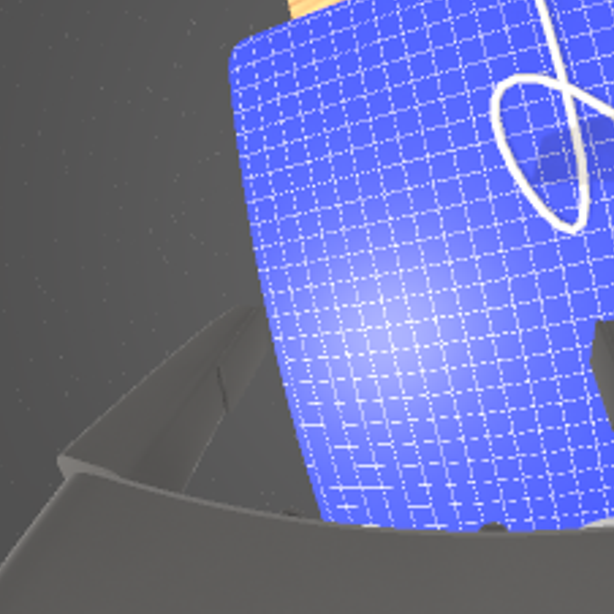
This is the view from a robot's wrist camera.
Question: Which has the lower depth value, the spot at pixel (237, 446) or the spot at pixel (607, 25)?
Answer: spot at pixel (607, 25)

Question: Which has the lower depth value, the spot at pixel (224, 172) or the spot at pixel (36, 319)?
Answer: spot at pixel (224, 172)

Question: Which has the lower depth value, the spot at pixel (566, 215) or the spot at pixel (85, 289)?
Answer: spot at pixel (566, 215)

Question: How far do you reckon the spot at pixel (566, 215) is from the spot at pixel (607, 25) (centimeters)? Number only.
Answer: 11

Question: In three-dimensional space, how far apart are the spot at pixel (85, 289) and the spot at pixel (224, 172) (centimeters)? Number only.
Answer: 66

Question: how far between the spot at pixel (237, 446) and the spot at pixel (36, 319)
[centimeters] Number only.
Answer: 90

